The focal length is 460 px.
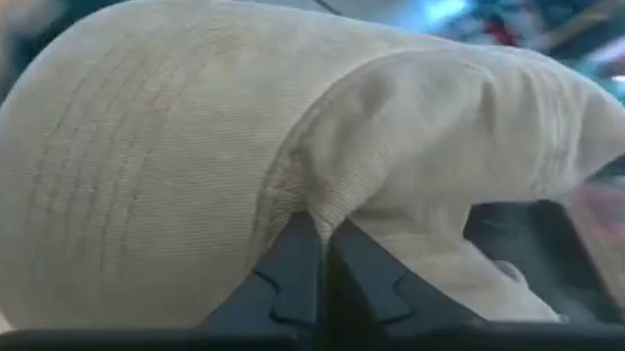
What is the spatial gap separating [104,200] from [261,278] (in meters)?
0.057

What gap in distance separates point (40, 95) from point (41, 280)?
4.9 centimetres

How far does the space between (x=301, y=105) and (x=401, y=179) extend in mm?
33

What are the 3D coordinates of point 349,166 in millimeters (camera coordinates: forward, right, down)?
(106, 8, -2)

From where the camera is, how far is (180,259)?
10.7 centimetres

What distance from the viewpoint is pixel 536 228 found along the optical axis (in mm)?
2702

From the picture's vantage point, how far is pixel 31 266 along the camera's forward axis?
114mm

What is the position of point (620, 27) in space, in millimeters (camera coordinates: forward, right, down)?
(3337, 2156, -1047)

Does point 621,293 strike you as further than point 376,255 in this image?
Yes

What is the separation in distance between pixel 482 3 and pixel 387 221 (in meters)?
4.341

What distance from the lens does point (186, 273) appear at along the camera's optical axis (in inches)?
4.23

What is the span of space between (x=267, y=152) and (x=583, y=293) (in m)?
2.877

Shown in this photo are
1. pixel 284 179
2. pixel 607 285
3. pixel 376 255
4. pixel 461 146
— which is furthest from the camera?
pixel 607 285

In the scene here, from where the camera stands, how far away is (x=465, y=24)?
401.4 cm

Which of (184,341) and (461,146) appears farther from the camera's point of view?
(461,146)

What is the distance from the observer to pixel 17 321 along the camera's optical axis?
0.393 ft

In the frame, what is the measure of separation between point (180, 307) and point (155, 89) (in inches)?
2.16

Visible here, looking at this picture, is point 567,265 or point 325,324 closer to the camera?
point 325,324

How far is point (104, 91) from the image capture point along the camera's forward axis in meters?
0.115

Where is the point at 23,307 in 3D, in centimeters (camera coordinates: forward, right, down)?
(11.8, -7.8, 3.6)

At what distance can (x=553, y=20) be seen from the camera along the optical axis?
3587 millimetres

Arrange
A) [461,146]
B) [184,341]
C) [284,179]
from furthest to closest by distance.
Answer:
[461,146]
[284,179]
[184,341]

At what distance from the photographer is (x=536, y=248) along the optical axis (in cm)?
268.5
